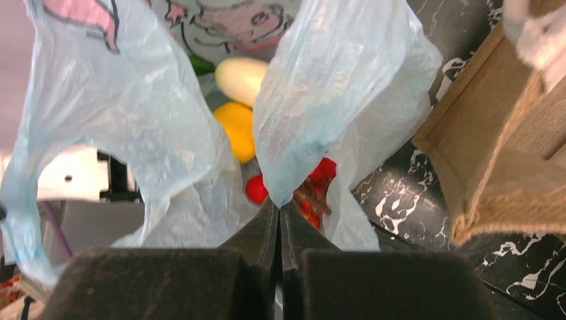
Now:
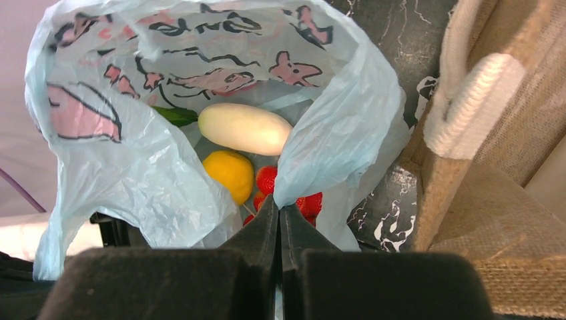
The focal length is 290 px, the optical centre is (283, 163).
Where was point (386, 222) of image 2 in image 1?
[389, 198]
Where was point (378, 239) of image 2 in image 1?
[379, 214]
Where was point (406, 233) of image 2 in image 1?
[407, 212]
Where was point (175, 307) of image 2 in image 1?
on the gripper
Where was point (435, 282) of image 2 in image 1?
on the gripper
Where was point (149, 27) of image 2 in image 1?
out of view
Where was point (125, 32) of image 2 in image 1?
out of view
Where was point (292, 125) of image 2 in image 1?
hidden
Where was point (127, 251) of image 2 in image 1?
on the gripper
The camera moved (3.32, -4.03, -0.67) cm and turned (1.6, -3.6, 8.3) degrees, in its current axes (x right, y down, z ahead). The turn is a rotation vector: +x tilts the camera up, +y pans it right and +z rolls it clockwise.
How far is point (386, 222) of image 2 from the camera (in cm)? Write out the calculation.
In image 1: (389, 198)
Lens distortion: small
Corrected for the turn = (389, 198) rotated by (-1.6, 3.6, -8.3) degrees = (415, 190)
Shift in y = 190 - 222 = -32 px
Pixels from centre = 190 - 163 = 27 px
Depth = (focal length · move down - pixels from centre · move ahead) / shift = (290 · (-4.03) - 27 · (-0.67)) / (-32) = (-1168.7 - (-18.09)) / (-32) = -1150.61 / (-32) = 36.0 cm
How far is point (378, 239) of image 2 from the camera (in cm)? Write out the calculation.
In image 1: (379, 214)
Lens distortion: small
Corrected for the turn = (379, 214) rotated by (-1.6, 3.6, -8.3) degrees = (407, 208)
Shift in y = 208 - 239 = -31 px
Pixels from centre = 208 - 163 = 45 px
Depth = (focal length · move down - pixels from centre · move ahead) / shift = (290 · (-4.03) - 45 · (-0.67)) / (-31) = (-1168.7 - (-30.15)) / (-31) = -1138.55 / (-31) = 36.7 cm
